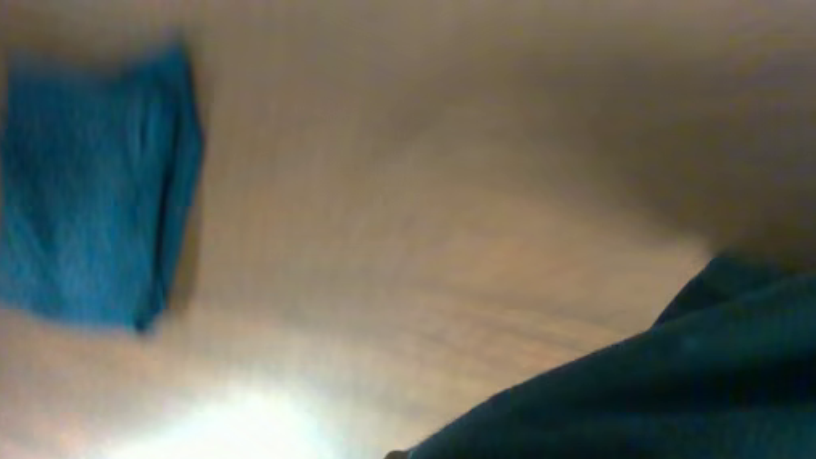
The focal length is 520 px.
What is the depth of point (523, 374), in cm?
35.1
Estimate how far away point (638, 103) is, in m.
0.326
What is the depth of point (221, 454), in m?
0.462
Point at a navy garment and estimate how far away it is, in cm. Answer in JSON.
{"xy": [100, 136], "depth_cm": 48.9}
